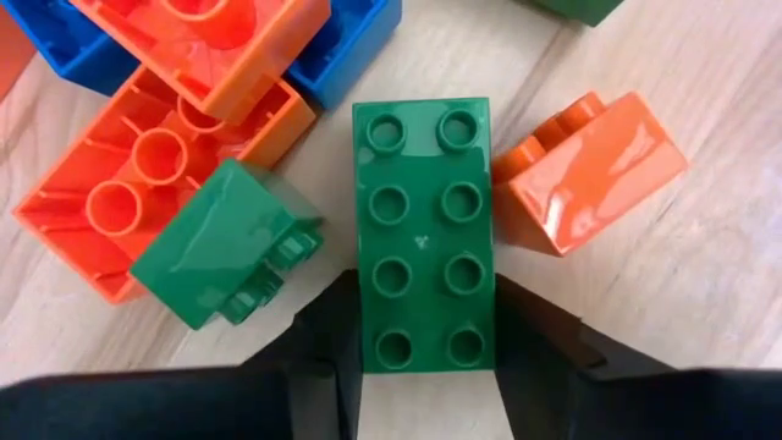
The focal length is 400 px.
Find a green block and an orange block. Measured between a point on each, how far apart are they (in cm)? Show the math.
Green block: at (422, 139), depth ≈ 8.9 cm
Orange block: at (599, 158), depth ≈ 7.3 cm
Gap in the image plane ≈ 3.2 cm
Depth gap = 8.9 − 7.3 = 1.6 cm
Straight-line distance = √(gap in the image plane² + depth gap²) = √(3.2² + 1.6²) = 3.6 cm
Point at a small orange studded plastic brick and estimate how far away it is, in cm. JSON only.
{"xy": [221, 47], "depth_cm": 8.1}
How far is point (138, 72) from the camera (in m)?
0.090
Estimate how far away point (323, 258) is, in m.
0.117
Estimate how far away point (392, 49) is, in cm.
11.3
